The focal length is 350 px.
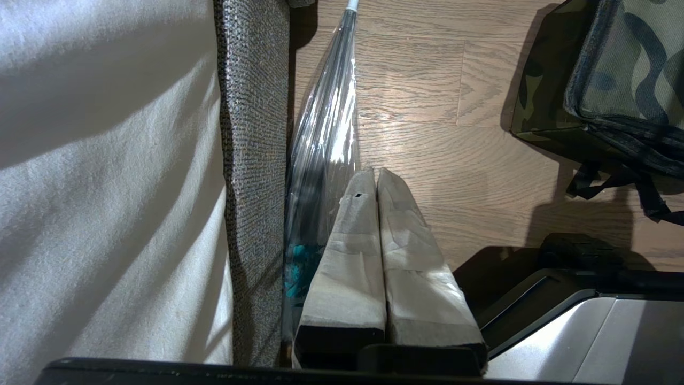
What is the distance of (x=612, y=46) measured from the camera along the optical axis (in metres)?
0.364

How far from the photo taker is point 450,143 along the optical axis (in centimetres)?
56.6

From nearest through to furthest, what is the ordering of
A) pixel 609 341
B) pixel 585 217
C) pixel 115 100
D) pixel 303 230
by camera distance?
pixel 115 100 < pixel 609 341 < pixel 303 230 < pixel 585 217

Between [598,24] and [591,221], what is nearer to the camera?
[598,24]

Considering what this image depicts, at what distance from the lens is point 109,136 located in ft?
0.437

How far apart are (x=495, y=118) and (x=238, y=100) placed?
442 mm

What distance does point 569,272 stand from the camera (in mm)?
379

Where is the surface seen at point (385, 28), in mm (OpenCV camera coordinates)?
(72, -266, 543)

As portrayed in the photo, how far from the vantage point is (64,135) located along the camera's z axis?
0.372ft

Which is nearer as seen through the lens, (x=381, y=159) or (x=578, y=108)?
(x=578, y=108)

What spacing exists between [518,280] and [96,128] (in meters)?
0.641

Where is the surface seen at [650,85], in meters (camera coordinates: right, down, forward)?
(0.335, -0.121, 0.367)

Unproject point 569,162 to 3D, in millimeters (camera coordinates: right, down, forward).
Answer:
(379, -59, 563)

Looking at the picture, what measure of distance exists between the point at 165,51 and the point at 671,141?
0.510 meters

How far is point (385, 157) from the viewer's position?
571 mm

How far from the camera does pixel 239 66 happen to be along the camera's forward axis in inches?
10.40

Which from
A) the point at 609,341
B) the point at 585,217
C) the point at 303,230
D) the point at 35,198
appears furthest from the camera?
the point at 585,217

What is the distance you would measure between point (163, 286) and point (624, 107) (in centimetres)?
47.1

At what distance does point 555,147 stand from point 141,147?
557mm

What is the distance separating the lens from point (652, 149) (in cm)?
40.0

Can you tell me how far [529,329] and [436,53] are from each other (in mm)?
414

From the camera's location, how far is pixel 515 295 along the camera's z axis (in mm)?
401

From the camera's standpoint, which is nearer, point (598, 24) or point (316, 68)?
point (598, 24)
